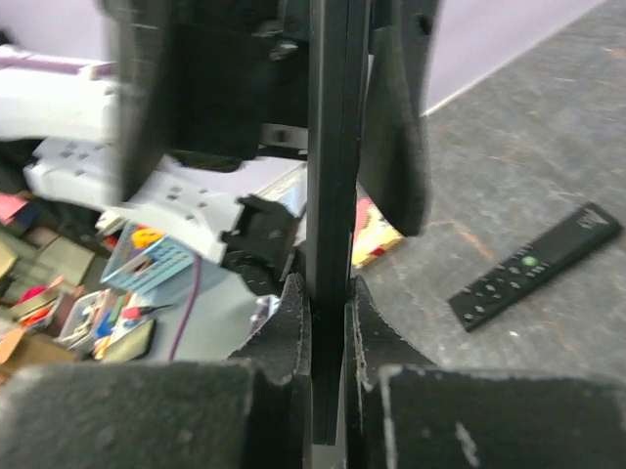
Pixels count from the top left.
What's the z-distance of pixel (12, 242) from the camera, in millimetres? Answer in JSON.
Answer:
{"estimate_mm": 4340}
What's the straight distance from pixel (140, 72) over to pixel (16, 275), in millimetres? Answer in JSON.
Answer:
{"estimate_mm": 4831}
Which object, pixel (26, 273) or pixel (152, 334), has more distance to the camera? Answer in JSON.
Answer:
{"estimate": "pixel (26, 273)"}
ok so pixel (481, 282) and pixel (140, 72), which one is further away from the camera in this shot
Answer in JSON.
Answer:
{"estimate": "pixel (481, 282)"}
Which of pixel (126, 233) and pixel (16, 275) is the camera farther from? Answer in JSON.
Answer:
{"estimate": "pixel (16, 275)"}
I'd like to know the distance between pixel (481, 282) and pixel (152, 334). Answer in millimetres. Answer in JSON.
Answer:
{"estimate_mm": 598}
